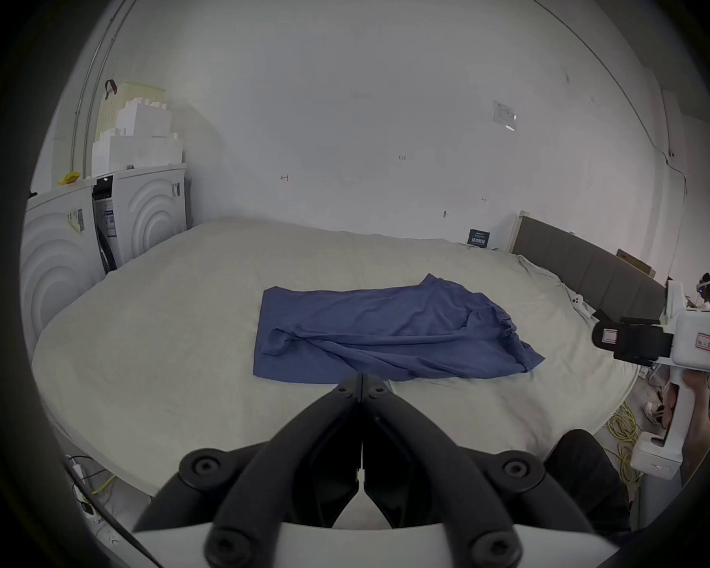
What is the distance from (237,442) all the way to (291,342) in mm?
209

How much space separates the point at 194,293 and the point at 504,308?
925mm

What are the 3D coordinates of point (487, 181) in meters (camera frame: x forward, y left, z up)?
(1.214, -0.877, 0.675)

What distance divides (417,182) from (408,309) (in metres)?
0.962

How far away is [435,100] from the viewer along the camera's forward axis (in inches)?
38.09

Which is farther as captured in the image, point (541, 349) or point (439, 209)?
point (439, 209)

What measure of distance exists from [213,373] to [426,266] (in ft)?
2.631

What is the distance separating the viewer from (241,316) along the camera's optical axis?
1.472ft

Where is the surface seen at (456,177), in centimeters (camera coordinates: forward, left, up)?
(120.0, -62.7, 66.0)

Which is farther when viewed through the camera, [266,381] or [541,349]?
[541,349]

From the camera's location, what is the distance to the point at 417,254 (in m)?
1.005

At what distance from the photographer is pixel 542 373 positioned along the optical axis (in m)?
0.385

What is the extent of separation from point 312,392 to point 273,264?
47.5 cm

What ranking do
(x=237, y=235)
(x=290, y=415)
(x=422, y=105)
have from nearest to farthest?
(x=290, y=415)
(x=237, y=235)
(x=422, y=105)

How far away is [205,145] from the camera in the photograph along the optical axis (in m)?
0.979

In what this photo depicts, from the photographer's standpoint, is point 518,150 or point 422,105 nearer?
point 422,105

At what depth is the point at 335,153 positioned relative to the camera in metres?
1.101

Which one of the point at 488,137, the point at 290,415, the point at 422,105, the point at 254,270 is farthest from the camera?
the point at 488,137

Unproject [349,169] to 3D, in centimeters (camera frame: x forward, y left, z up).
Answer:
(115.0, 3.7, 63.7)

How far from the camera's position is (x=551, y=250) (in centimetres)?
97.6

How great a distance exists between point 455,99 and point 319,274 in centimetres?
132.8

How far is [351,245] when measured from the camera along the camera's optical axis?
981 mm

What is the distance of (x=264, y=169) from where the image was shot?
1103 mm
